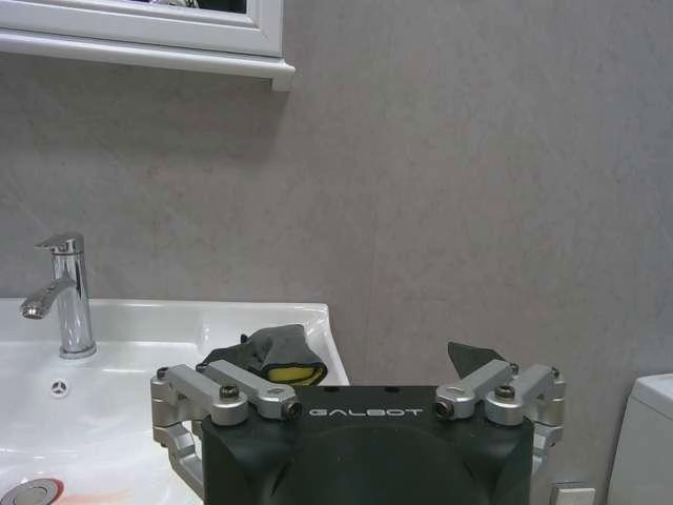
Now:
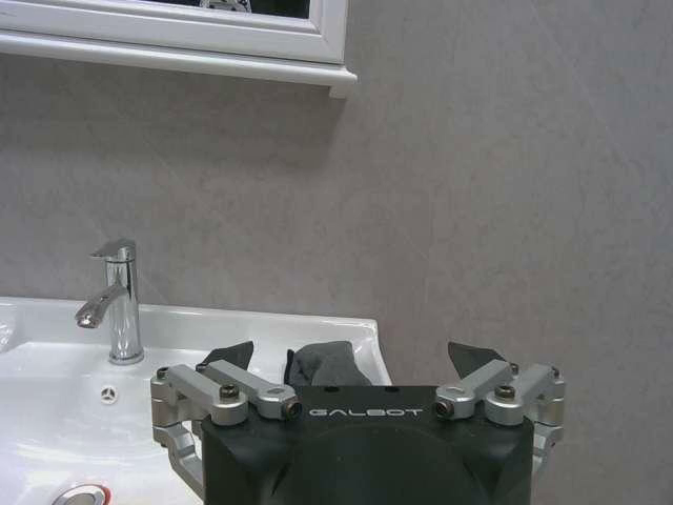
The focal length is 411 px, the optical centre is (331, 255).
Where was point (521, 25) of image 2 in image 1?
[449, 23]
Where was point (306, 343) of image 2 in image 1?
[259, 328]
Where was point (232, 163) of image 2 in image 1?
[180, 155]
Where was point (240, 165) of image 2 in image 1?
[187, 157]
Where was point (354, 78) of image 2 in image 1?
[294, 70]
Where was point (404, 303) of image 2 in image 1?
[353, 287]
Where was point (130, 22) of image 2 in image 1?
[68, 14]
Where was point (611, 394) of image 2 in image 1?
[548, 364]
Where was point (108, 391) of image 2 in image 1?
[59, 385]
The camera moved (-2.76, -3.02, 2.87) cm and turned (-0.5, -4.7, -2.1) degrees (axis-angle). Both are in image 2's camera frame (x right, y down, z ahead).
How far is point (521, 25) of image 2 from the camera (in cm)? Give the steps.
Match in image 1: (449, 23)
Lens distortion: small
Corrected for the turn = (449, 23) rotated by (0.5, 4.7, 2.1) degrees = (496, 17)
Disparity in x = 496 - 521 = -25 px
Pixels from centre = 496 - 331 = 165 px
Depth = (focal length * move right - pixels from centre * move ahead) / disparity = (411 * (-2.76) - 165 * 2.87) / (-25) = (-1134.36 - 473.55) / (-25) = -1607.91 / (-25) = 64.3 cm
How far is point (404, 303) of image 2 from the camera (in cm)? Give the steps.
Match in image 1: (353, 287)
Lens distortion: small
Corrected for the turn = (353, 287) rotated by (0.5, 4.7, 2.1) degrees = (386, 285)
Disparity in x = 386 - 404 = -18 px
Pixels from centre = 386 - 331 = 55 px
Depth = (focal length * move right - pixels from centre * move ahead) / disparity = (411 * (-2.76) - 55 * 2.87) / (-18) = (-1134.36 - 157.85) / (-18) = -1292.21 / (-18) = 71.8 cm
